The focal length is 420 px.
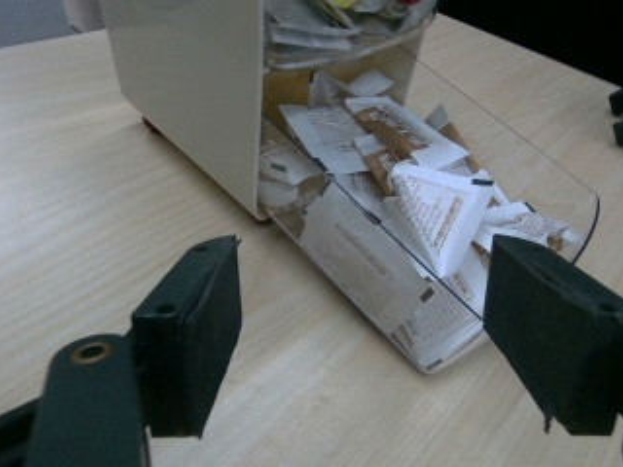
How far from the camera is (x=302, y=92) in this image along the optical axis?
0.801ft

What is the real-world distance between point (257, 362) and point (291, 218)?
75 mm

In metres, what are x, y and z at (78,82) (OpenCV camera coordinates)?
(-0.191, -0.124, 0.355)

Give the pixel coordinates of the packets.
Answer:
(423, 195)

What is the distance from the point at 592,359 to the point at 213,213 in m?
0.229

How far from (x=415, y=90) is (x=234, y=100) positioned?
0.124 m

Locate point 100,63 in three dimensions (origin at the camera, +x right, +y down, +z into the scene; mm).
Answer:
(-187, -151, 382)

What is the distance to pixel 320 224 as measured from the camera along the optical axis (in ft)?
0.670

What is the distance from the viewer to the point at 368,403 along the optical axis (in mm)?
191

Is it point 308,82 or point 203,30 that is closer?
point 203,30

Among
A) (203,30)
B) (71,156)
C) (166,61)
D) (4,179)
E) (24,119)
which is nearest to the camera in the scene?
(203,30)

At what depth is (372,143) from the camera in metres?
0.236

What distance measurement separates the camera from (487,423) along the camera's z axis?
189mm

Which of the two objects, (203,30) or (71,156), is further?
(71,156)

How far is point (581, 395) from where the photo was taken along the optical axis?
0.226 ft

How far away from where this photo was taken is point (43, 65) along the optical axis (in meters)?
0.370

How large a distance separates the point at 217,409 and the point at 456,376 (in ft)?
0.373

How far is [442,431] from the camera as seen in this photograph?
0.185 meters

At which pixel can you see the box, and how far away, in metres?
[191,88], 0.227 metres
